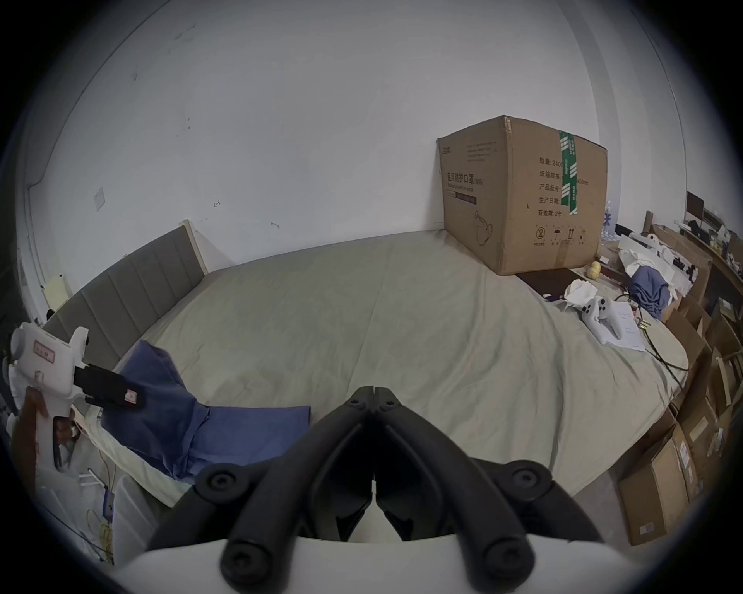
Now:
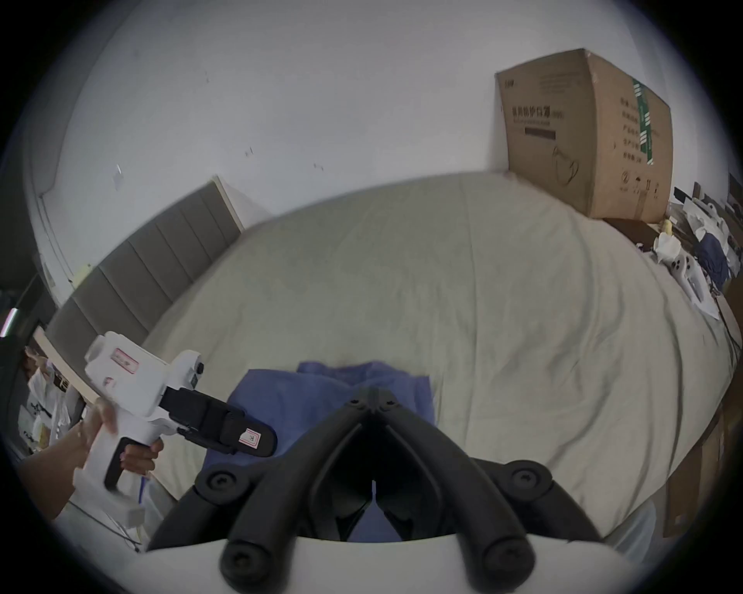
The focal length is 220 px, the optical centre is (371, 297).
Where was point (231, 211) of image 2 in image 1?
[197, 255]
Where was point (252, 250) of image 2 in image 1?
[212, 297]
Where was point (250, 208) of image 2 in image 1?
[214, 255]
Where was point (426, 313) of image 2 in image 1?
[322, 364]
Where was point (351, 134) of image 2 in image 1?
[304, 197]
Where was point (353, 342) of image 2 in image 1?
[272, 381]
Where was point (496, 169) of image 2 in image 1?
[431, 229]
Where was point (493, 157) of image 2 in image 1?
[429, 218]
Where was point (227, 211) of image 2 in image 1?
[194, 255]
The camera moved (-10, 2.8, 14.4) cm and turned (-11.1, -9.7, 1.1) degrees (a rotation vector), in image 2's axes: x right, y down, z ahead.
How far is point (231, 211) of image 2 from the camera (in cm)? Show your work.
In image 1: (197, 255)
Lens distortion: too large to triangulate
Depth ~ 105.1 cm
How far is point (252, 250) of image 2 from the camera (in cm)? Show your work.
In image 1: (212, 297)
Lens distortion: too large to triangulate
Depth ~ 75.2 cm
